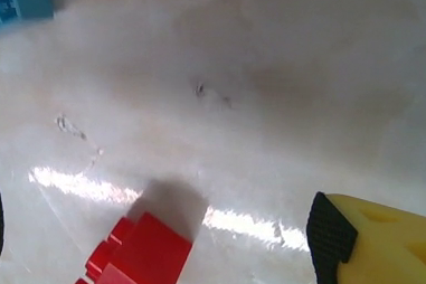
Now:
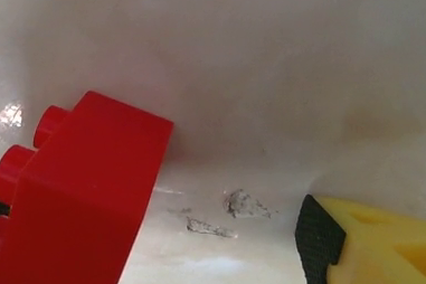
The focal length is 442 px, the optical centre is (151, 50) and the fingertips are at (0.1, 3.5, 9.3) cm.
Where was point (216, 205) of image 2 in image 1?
out of view
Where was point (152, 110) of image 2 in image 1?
[180, 232]
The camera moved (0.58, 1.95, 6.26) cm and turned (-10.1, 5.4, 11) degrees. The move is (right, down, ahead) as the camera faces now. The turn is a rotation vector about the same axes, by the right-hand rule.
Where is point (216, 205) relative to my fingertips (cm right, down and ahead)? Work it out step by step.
In image 1: out of view, so can't triangulate
Estimated depth ≈ 9.3 cm
Right of the camera = (x - centre x) × depth / focal length = (216 - 151) × 9.3 / 442 = 1.4 cm
Down from the camera = (y - centre y) × depth / focal length = (205 - 50) × 9.3 / 442 = 3.3 cm
From the fingertips = (right, down, depth) - fingertips = (1.4, 3.3, 9.3) - (0.1, 3.5, 9.3) = (1.3, -0.2, 0.0) cm
Would closing now pinch that exact spot? yes
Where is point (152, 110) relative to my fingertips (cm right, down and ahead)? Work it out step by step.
In image 1: (180, 232)
Lens distortion: small
Without the rotation = (180, 232) rotated by (10.1, -5.4, -11) degrees = (163, 142)
Disparity in y = 142 - 110 = 32 px
Pixels from centre = 142 - 50 = 92 px
Depth = (focal length × move down - pixels from centre × move ahead) / disparity = (442 × 1.95 - 92 × 6.26) / 32 = (861.9 - 575.92) / 32 = 285.98 / 32 = 8.9 cm
Right of the camera = (x - centre x) × depth / focal length = (152 - 151) × 8.9 / 442 = 0.0 cm
Down from the camera = (y - centre y) × depth / focal length = (110 - 50) × 8.9 / 442 = 1.2 cm
From the fingertips = (right, down, depth) - fingertips = (0.0, 1.2, 8.9) - (0.1, 3.5, 9.3) = (-0.1, -2.3, -0.4) cm
Would closing now pinch that exact spot? no
